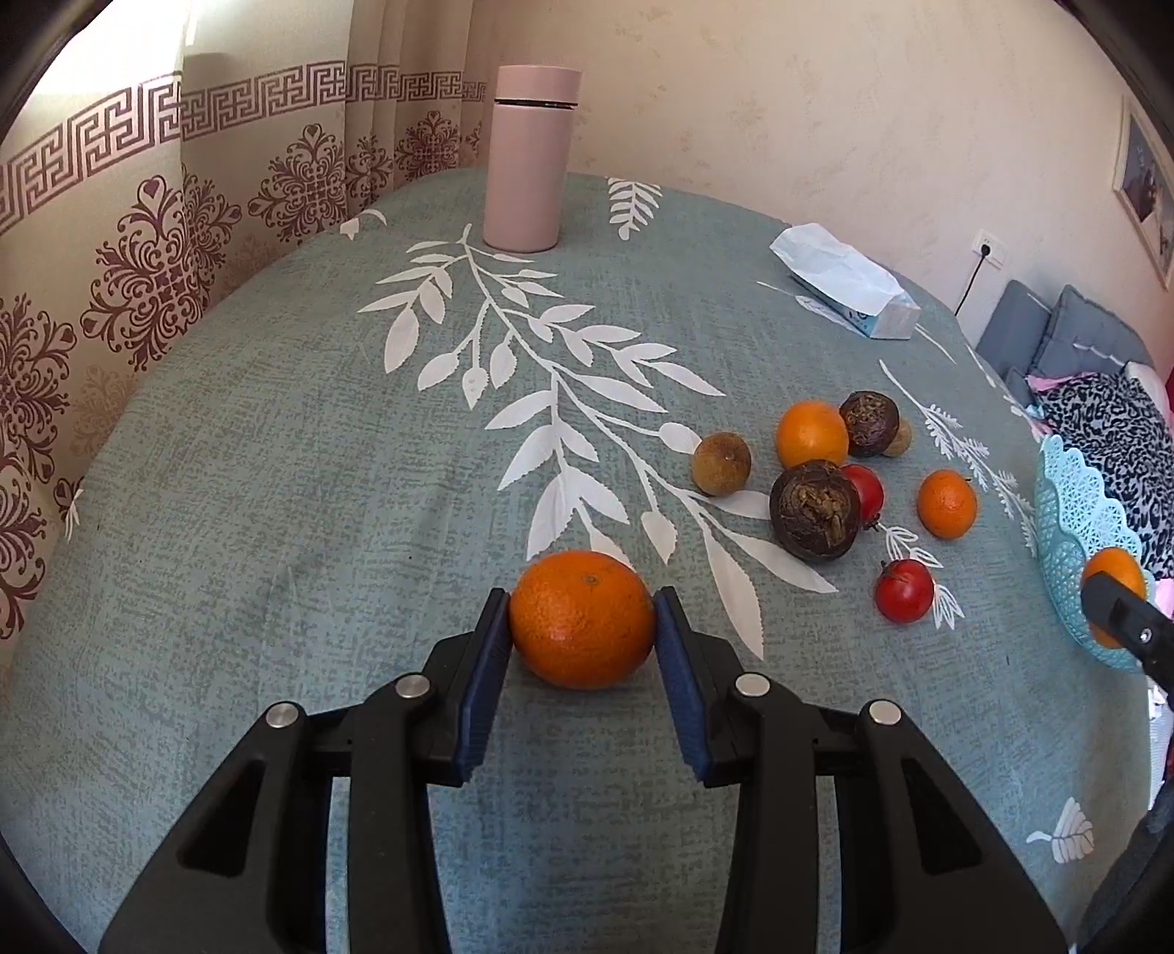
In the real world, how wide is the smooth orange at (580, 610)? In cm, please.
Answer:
The smooth orange at (580, 610): about 3.7 cm.
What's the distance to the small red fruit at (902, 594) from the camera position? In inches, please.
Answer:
I'd estimate 5.8 in.
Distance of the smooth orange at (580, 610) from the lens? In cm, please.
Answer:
I'd estimate 10.4 cm.
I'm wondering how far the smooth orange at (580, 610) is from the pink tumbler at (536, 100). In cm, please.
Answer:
My estimate is 33.3 cm.
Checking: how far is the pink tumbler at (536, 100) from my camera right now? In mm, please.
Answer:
236 mm from the camera.
